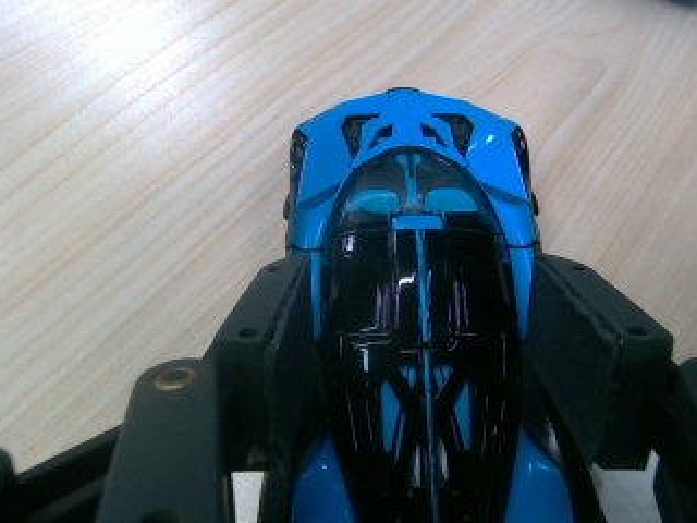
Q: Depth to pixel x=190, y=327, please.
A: around 0.137 m
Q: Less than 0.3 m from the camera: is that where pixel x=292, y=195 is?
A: yes
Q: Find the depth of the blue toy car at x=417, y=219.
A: around 0.093 m
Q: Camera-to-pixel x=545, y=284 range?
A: around 0.083 m
